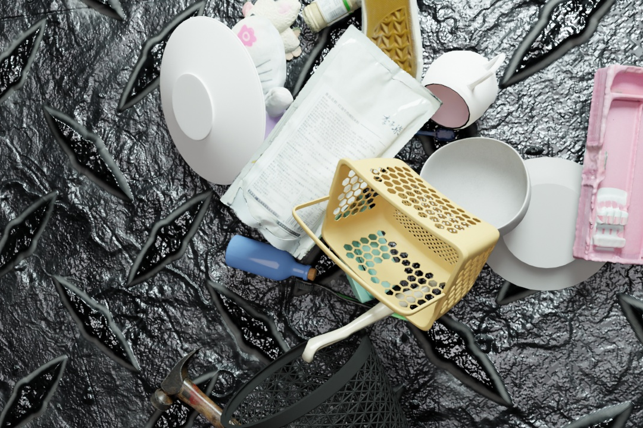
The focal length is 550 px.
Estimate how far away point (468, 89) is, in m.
0.626
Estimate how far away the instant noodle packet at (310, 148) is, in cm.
68.3
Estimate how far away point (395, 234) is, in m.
0.547
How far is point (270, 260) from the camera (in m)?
0.764
